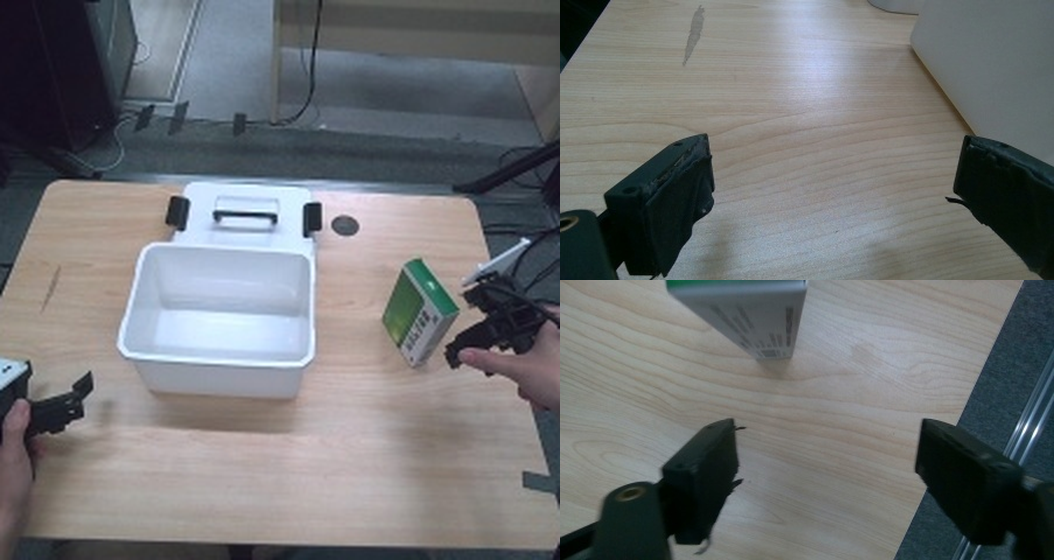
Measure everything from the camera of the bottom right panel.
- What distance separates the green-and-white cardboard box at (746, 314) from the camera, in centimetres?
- It's about 6.8 centimetres away.
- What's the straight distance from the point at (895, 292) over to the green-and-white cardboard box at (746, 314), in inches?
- Looks like 6.2 inches.
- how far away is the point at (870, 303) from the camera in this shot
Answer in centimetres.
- Roughly 18.7 centimetres.
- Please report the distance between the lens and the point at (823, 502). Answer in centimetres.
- Looks like 20.8 centimetres.
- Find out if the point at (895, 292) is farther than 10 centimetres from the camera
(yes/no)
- Yes.
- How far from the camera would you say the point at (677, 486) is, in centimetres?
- It's about 6.4 centimetres away.
